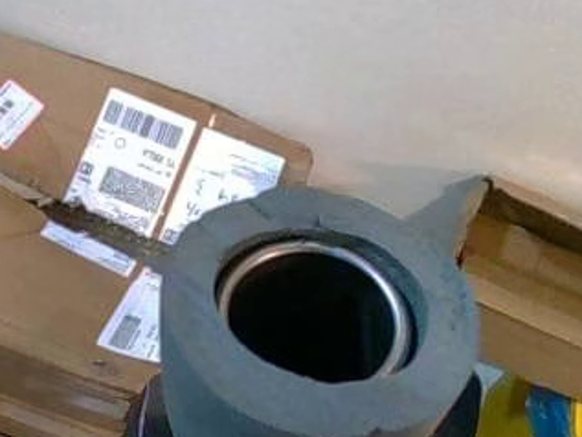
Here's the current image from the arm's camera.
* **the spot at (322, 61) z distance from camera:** 68.0 cm
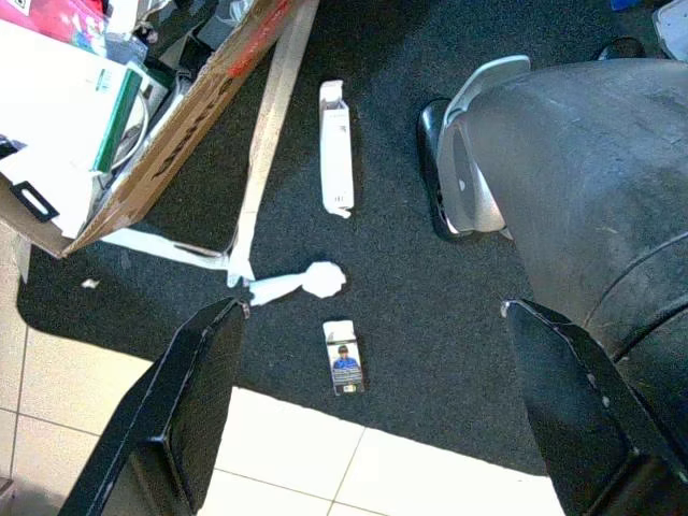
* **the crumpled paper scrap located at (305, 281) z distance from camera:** 62.3 cm
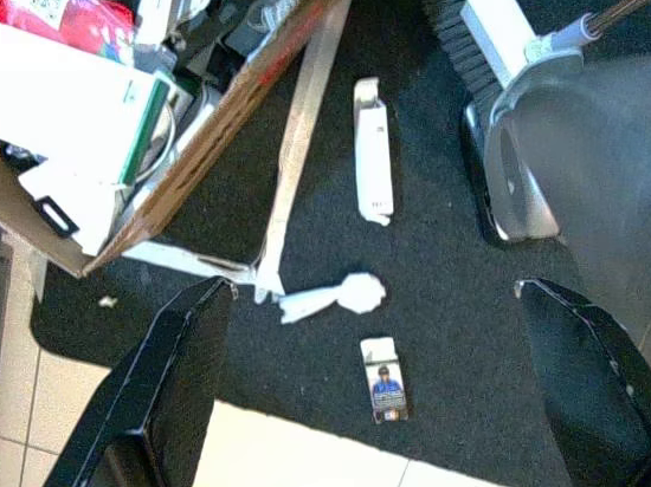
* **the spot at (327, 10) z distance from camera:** 52.1 cm
